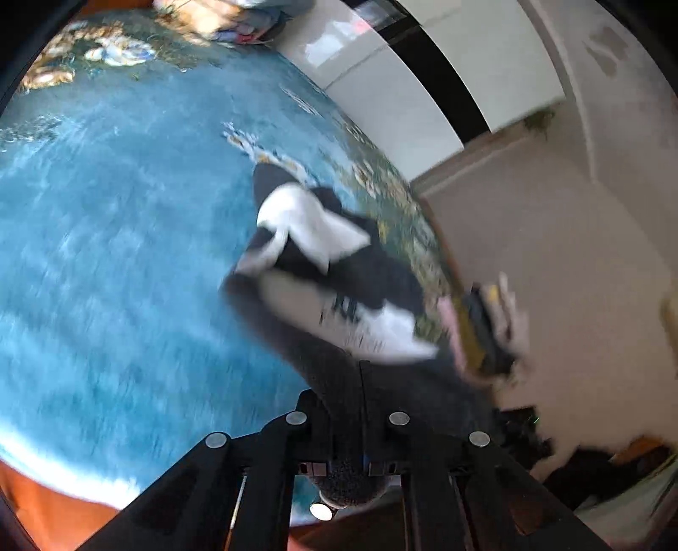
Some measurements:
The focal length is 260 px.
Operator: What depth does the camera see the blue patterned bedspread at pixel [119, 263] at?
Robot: 15.8 cm.
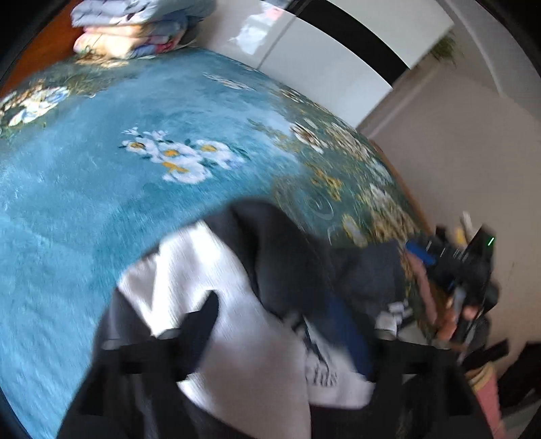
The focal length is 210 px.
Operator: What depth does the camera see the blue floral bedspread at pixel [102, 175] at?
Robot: 21.0 cm.
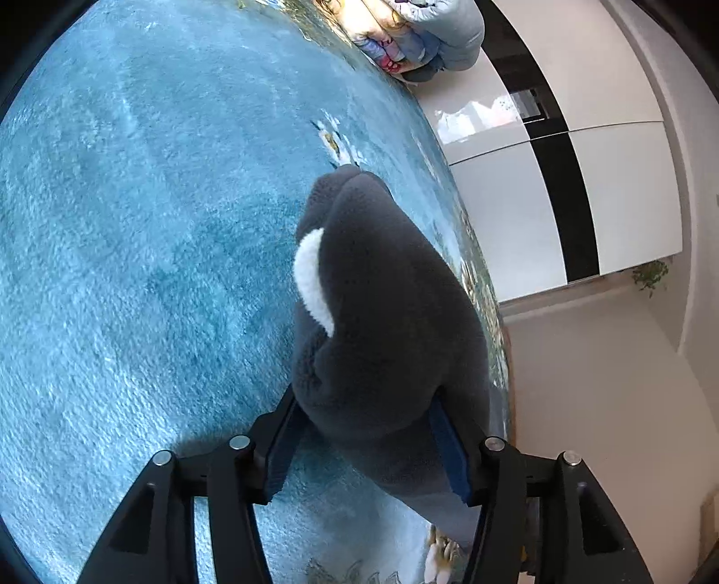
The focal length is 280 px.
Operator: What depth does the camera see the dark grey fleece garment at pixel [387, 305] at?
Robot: 9.2 cm.
